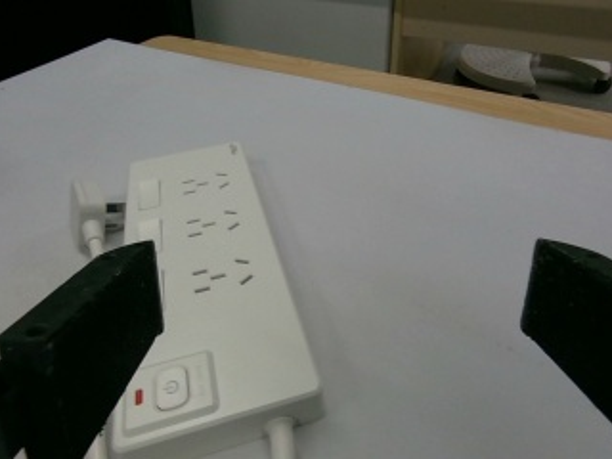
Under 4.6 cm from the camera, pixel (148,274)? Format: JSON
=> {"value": false}
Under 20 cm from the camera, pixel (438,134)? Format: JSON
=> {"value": false}
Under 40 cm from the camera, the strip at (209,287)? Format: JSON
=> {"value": true}
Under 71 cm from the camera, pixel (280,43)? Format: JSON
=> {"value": false}
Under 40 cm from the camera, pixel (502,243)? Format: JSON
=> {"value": true}
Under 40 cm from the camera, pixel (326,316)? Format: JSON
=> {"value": true}
